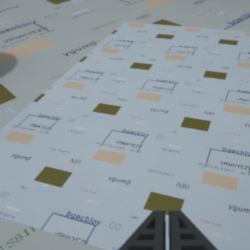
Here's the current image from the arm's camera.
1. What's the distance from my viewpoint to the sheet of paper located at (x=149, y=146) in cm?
approx. 21.3 cm
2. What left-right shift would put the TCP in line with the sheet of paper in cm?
left by 1.2 cm
